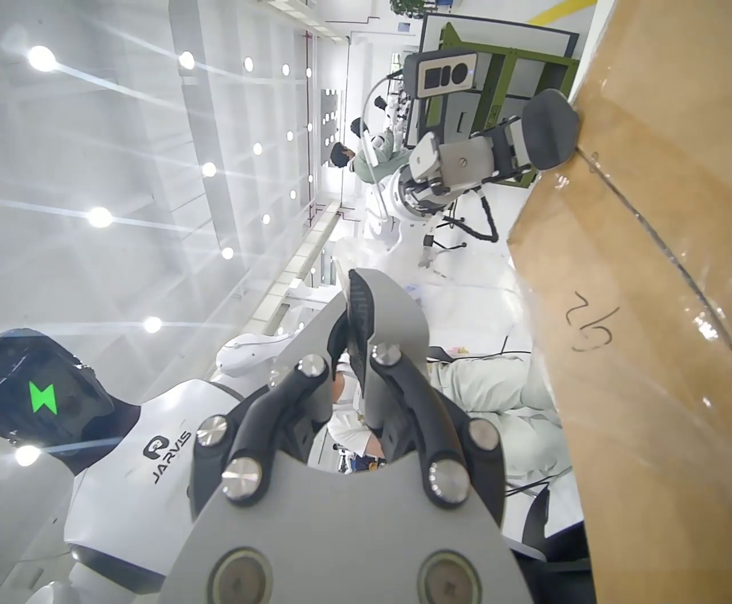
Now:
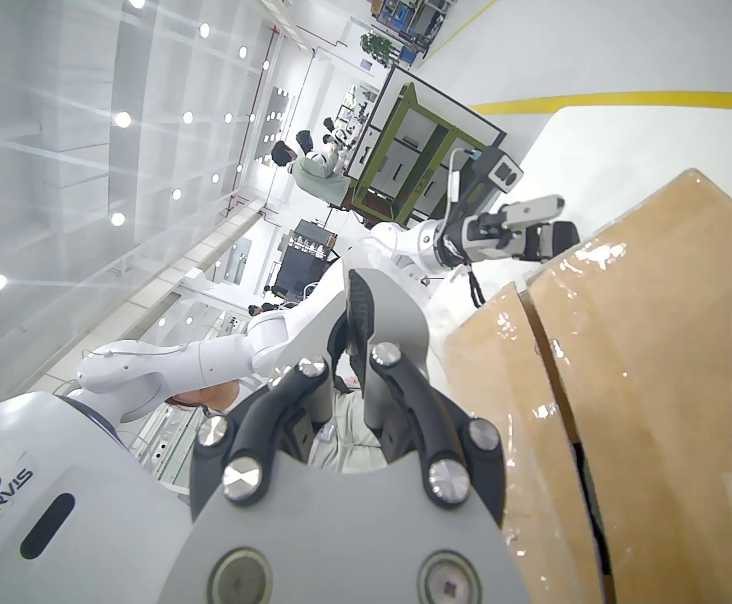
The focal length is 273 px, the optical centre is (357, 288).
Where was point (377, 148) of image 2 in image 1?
[430, 107]
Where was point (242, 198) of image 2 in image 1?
[319, 205]
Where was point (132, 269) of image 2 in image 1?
[248, 291]
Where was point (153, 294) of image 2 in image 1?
[268, 309]
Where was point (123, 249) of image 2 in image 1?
[238, 276]
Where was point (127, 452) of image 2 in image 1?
hidden
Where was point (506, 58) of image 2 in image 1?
out of view
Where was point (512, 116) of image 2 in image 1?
[577, 13]
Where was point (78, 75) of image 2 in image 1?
[166, 142]
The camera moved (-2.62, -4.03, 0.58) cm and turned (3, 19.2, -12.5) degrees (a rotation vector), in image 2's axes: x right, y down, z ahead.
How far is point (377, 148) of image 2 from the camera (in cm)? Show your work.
In image 1: (430, 107)
Lens distortion: small
Without the rotation = (430, 107) rotated by (-3, -19.2, 12.5) degrees = (369, 144)
Shift in x = 369 - 377 = -8 px, too small to triangulate
Depth by eye ≈ 156.4 cm
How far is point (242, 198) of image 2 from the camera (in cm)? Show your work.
In image 1: (319, 205)
Lens distortion: small
Without the rotation = (319, 205) rotated by (-3, -19.2, 12.5) degrees = (240, 196)
Shift in x = 240 - 242 = -2 px, too small to triangulate
Depth by eye ≈ 651.1 cm
